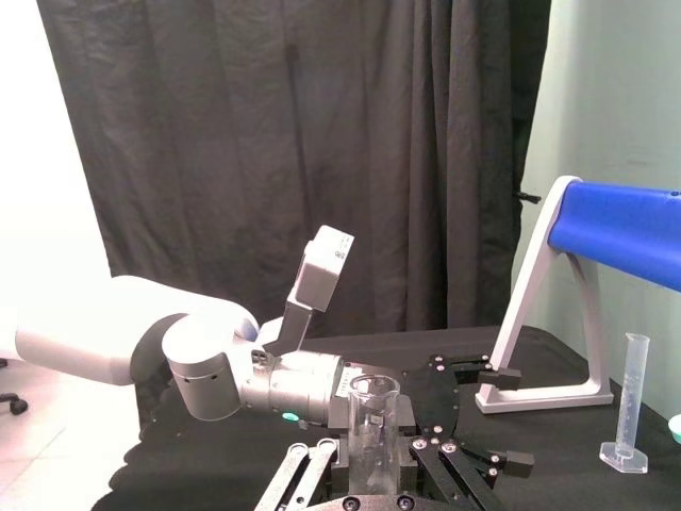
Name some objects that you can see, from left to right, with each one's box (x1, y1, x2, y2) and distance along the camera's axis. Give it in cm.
- black curtain: [38, 0, 549, 335]; 115.4 cm
- clear graduated cylinder: [348, 375, 400, 495]; 12.8 cm
- clear graduated cylinder: [600, 333, 649, 474]; 41.2 cm

